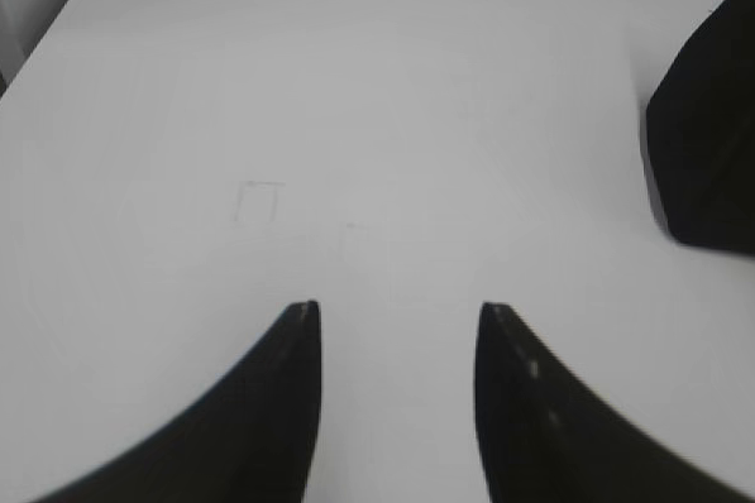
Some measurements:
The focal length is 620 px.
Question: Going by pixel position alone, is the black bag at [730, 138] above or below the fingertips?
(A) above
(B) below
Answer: (A) above

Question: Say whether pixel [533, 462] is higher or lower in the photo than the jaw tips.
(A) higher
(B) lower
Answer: (B) lower

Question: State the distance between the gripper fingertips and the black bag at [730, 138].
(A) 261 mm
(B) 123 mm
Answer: (A) 261 mm

